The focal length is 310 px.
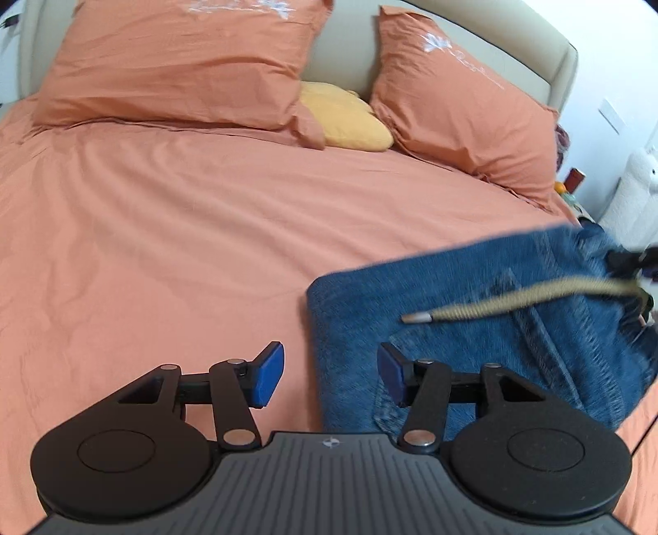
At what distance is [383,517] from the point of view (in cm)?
4.0

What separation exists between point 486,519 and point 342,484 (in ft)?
0.09

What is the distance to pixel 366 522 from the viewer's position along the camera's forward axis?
39 millimetres

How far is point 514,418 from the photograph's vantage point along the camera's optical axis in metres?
0.06

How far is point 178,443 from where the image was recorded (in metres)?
0.06

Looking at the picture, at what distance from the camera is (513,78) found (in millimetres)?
716

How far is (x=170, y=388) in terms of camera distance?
0.08m

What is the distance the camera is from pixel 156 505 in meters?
0.04

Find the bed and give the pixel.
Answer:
(185,247)

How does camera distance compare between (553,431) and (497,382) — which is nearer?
(553,431)

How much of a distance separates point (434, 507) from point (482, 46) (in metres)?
1.08

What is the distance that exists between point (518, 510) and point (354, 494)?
0.03 m

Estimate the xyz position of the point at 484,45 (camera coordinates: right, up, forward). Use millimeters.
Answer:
(480, 723, 669)

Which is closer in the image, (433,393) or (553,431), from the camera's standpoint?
(553,431)

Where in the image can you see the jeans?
(473,329)

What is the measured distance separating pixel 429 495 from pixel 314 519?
0.02 meters

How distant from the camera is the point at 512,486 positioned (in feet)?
0.13

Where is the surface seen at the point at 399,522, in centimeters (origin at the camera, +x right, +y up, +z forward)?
(1.2, -4.1, 3.9)
